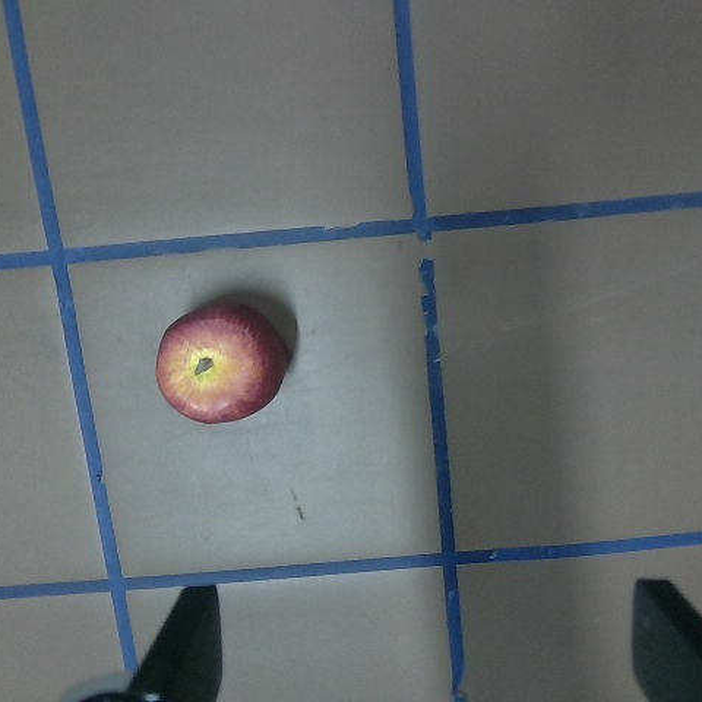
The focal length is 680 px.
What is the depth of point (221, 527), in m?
0.48
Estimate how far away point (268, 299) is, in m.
0.45
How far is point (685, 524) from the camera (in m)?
0.47
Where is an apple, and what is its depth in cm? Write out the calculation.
Pixel: (221, 366)
Edges: (161, 392), (278, 334)
Size in pixels = √((278 − 161)² + (392 − 334)²) = 131 px
Actual size ≈ 7.7 cm
Distance from the camera = focal length × actual size ÷ size in pixels = 680 × 7.7 ÷ 131 = 40.0 cm
